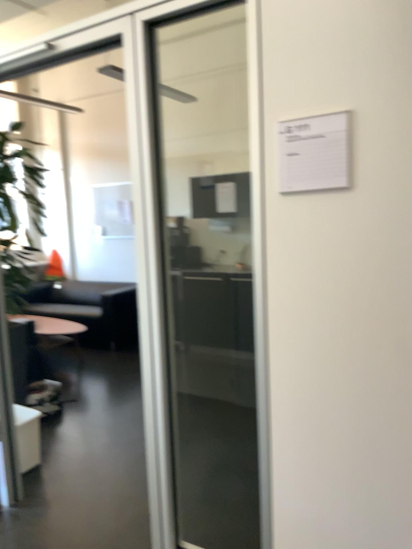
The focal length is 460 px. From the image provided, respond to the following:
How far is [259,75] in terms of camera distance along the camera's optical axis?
1409 millimetres

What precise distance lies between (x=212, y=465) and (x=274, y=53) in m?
2.21

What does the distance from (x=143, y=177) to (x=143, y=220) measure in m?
0.16

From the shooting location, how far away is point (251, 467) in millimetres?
2639

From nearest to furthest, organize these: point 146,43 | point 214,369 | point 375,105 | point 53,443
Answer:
point 375,105 → point 146,43 → point 53,443 → point 214,369

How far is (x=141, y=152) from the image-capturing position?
1693 mm

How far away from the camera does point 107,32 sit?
5.58 ft

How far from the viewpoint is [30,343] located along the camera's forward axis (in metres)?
3.52

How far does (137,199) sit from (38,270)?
1845 millimetres

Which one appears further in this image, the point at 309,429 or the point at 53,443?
the point at 53,443

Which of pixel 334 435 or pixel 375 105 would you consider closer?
pixel 375 105

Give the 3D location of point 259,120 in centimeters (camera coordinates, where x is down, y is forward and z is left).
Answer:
(-47, 142, -16)

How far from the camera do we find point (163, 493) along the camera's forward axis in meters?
1.82

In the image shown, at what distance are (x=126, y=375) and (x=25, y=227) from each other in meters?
1.80

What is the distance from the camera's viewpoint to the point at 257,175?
144 cm

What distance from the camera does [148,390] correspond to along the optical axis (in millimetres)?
1795

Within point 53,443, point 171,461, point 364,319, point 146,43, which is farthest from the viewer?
point 53,443

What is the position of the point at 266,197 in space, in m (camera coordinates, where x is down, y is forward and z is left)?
(-0.24, 1.44, -0.18)

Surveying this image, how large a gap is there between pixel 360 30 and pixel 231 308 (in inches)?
139

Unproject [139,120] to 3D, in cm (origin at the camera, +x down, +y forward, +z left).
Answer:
(-55, 167, 24)

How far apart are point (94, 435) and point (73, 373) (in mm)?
1327

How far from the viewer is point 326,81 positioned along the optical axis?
4.30 feet

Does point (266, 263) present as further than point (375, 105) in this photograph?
Yes
